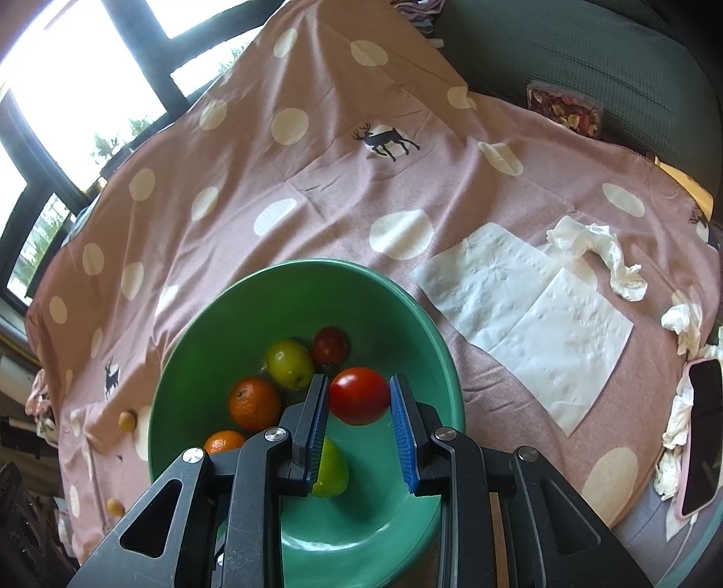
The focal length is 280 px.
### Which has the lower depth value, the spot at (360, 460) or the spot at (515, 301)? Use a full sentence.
Depth-wise, of the spot at (360, 460) and the spot at (515, 301), the nearer is the spot at (360, 460).

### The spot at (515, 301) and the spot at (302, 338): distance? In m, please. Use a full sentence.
The distance from the spot at (515, 301) to the spot at (302, 338) is 0.168 m.

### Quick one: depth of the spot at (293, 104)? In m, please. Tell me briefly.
The depth of the spot at (293, 104) is 0.366 m.

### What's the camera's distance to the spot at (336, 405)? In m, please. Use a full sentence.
Along the camera's viewing axis, the spot at (336, 405) is 0.113 m out.

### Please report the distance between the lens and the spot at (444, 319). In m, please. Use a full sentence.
The spot at (444, 319) has a depth from the camera of 0.203 m.

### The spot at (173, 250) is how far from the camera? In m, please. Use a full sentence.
From where the picture was taken, the spot at (173, 250) is about 0.386 m away.

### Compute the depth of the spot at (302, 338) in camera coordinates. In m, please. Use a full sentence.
The z-distance from the camera to the spot at (302, 338) is 0.209 m.

